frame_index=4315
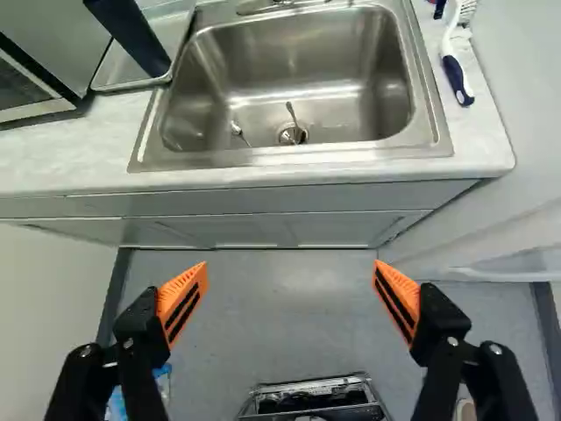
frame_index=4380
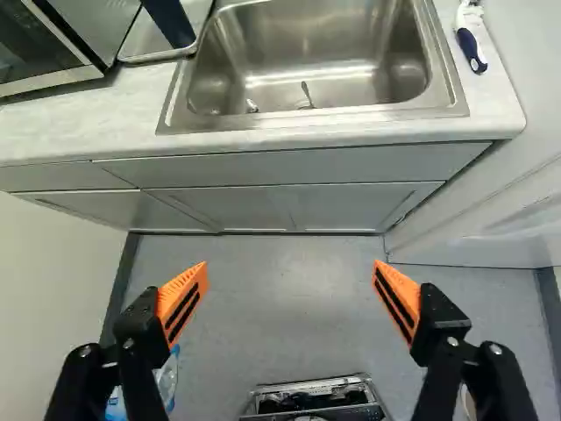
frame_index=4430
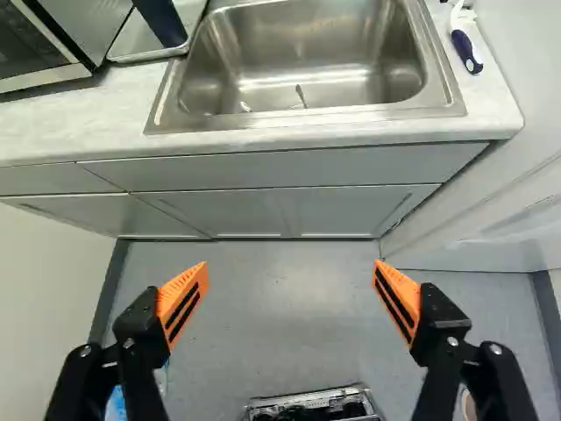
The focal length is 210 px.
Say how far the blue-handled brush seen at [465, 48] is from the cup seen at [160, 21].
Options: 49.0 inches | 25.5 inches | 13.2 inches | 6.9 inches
25.5 inches
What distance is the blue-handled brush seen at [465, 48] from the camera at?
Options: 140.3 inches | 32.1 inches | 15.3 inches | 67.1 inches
15.3 inches
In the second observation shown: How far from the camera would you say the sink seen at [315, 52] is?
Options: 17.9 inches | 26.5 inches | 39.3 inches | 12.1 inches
26.5 inches
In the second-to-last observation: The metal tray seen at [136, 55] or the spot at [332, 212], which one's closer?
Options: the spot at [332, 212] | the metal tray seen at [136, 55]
the metal tray seen at [136, 55]
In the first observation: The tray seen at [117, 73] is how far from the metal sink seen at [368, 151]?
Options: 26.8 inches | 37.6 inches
26.8 inches
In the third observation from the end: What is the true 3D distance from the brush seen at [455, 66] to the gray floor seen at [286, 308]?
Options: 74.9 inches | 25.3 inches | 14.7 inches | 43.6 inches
43.6 inches
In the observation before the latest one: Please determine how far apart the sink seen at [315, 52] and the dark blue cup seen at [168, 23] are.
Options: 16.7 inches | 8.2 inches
16.7 inches
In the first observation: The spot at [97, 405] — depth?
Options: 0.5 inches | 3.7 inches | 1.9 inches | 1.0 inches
3.7 inches
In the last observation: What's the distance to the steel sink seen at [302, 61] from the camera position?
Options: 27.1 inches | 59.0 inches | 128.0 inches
27.1 inches
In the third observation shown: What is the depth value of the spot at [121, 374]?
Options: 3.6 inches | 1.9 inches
3.6 inches
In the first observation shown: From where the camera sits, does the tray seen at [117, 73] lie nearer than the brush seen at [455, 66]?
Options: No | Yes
No
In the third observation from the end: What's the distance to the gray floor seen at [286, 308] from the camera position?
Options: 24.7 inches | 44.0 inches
44.0 inches
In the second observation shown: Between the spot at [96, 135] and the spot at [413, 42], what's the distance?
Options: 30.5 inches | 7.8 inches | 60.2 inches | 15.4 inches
30.5 inches
